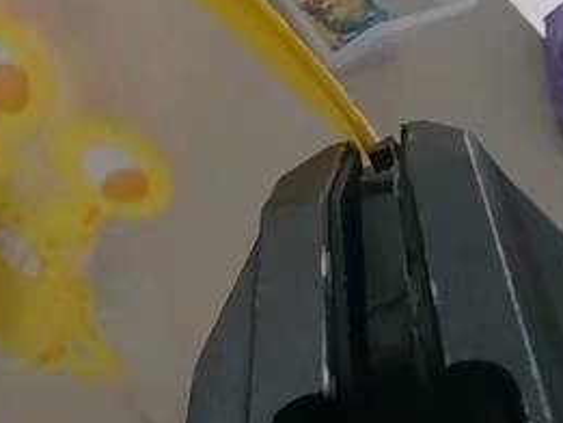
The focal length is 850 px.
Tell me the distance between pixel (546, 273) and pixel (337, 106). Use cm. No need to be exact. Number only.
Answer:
3
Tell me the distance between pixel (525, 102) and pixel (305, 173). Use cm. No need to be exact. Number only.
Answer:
42
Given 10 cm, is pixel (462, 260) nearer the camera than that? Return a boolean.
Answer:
True
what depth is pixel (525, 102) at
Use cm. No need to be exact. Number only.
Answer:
48
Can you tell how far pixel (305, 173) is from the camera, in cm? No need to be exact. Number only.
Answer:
9
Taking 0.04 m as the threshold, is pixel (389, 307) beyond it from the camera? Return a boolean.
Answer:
True
